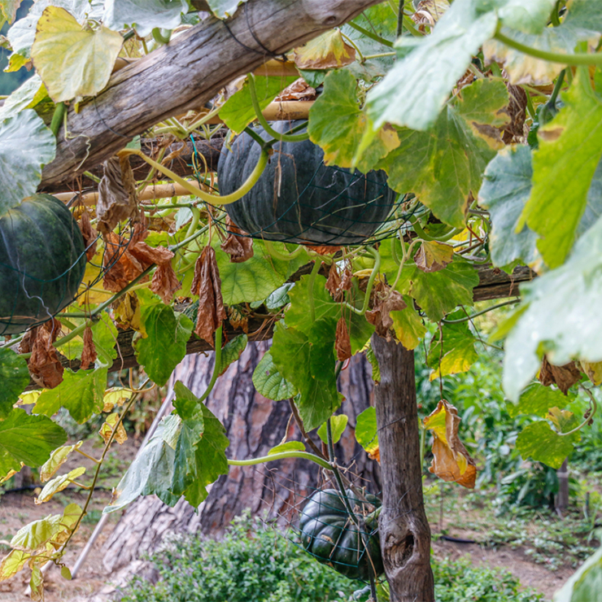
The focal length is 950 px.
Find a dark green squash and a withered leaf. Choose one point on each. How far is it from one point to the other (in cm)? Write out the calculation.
Dark green squash: at (304, 193), depth ≈ 145.7 cm
Withered leaf: at (208, 295), depth ≈ 153.6 cm
Offset across the image ≈ 21.4 cm
Depth offset = 153.6 − 145.7 = 7.9 cm
Total distance = √(offset across the image² + depth offset²) = √(21.4² + 7.9²) = 22.8 cm
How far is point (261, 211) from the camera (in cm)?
149.0
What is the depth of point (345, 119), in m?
1.222
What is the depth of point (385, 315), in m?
1.698
